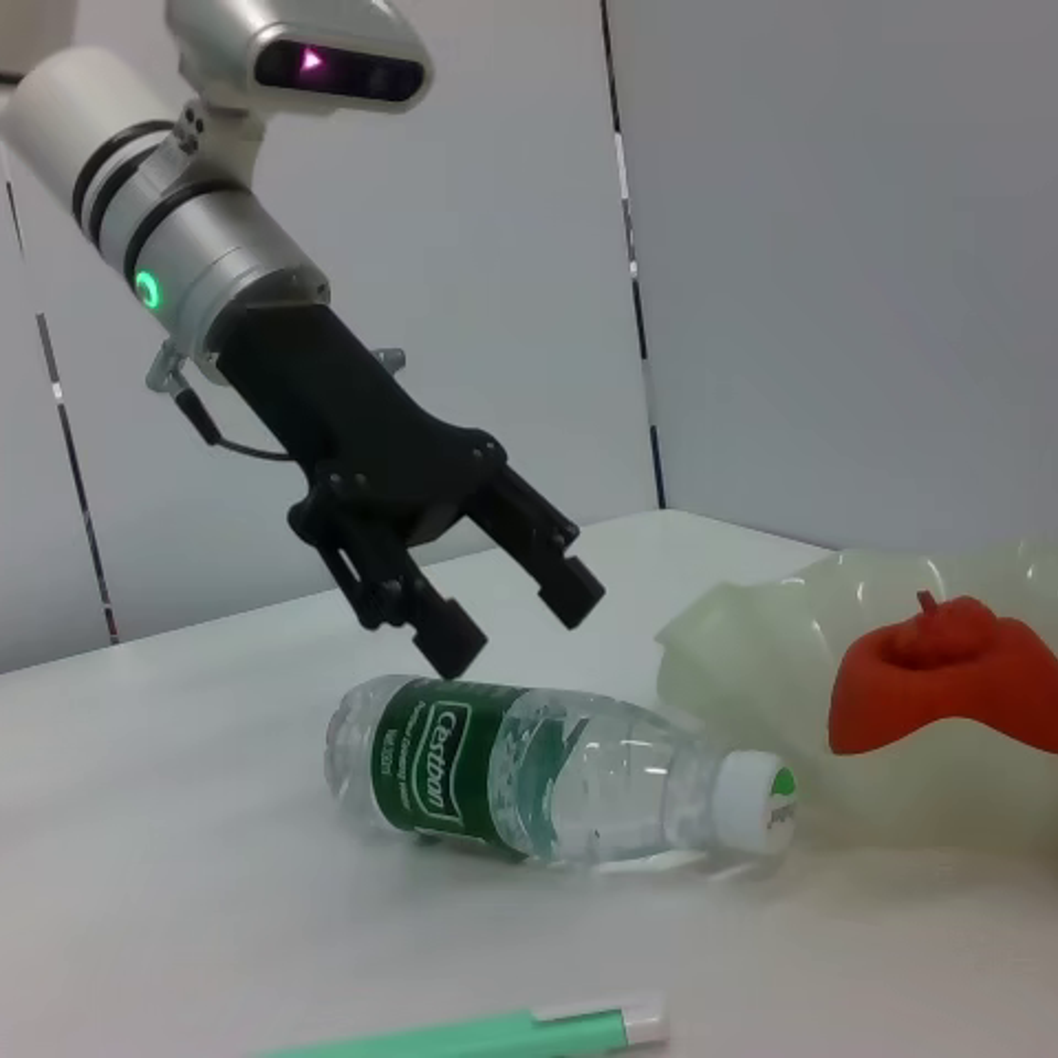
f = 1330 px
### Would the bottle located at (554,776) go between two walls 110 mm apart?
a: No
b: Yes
b

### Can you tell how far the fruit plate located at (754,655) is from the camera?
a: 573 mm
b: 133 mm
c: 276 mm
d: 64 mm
a

